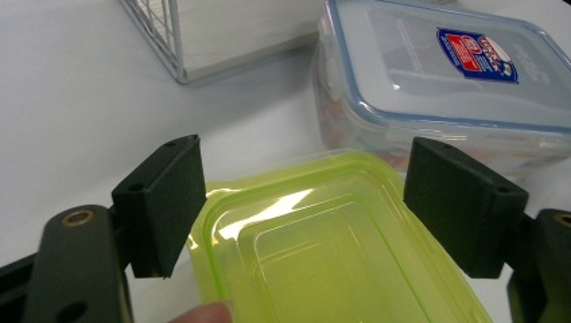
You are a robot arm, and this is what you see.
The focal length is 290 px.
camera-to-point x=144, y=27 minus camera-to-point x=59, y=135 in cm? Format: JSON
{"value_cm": 5.8}
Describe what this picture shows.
Black gripper fingers are held over a translucent green plastic tray or lid on a white surface, with a clear lidded box and part of a wire frame behind it.
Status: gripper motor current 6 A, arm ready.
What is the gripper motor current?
6 A
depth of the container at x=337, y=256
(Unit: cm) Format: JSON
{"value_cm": 17.8}
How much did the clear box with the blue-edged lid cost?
I can't tell its price from the photo.
